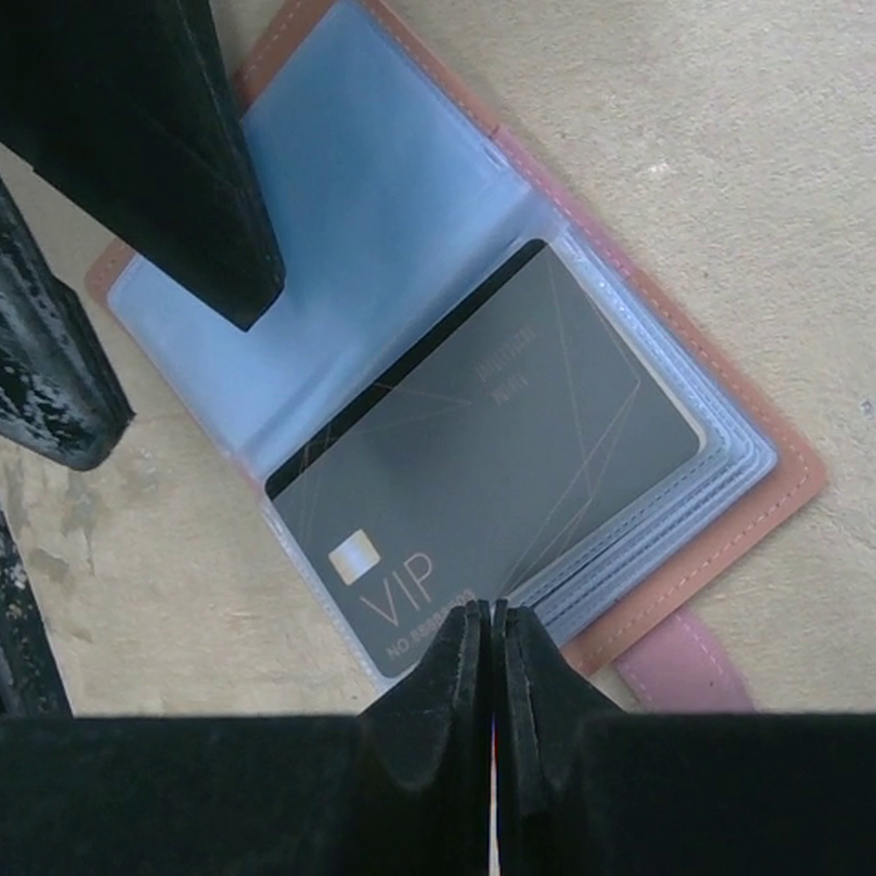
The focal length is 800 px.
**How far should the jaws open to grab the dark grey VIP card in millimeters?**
52 millimetres

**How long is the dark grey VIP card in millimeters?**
84 millimetres

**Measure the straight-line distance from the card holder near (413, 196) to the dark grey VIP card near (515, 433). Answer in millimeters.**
56 millimetres

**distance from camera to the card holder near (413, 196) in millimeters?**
170 millimetres

